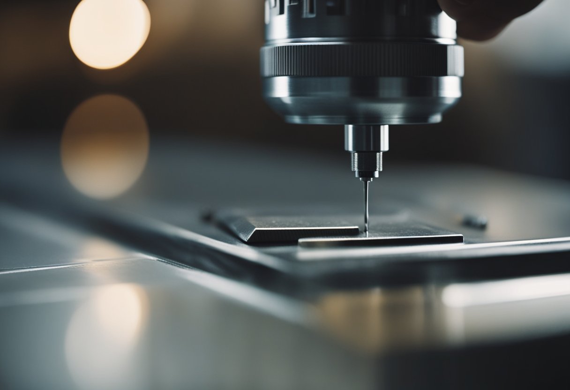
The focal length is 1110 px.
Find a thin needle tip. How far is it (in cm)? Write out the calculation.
Pixel: (366, 207)
Edge pixels: (366, 181), (366, 234)
Apparent size = 234 − 181 = 53 px
Actual size ≈ 1.5 cm
Distance from the camera = focal length × actual size ÷ apparent size = 1110 × 1.5 ÷ 53 = 31.4 cm
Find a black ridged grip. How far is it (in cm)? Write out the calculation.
Pixel: (362, 59)
Edge pixels: (261, 59), (463, 59)
Apparent size = 463 − 261 = 202 px
Actual size ≈ 5.3 cm
Distance from the camera = focal length × actual size ÷ apparent size = 1110 × 5.3 ÷ 202 = 29.1 cm
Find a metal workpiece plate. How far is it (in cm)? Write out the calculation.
Pixel: (388, 236)
Edge pixels: (298, 242), (461, 235)
Apparent size = √((461 − 298)² + (242 − 235)²) = 163 px
Actual size ≈ 4.5 cm
Distance from the camera = focal length × actual size ÷ apparent size = 1110 × 4.5 ÷ 163 = 30.6 cm
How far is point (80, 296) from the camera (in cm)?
28.7
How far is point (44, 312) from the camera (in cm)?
27.8
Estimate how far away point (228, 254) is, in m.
0.302
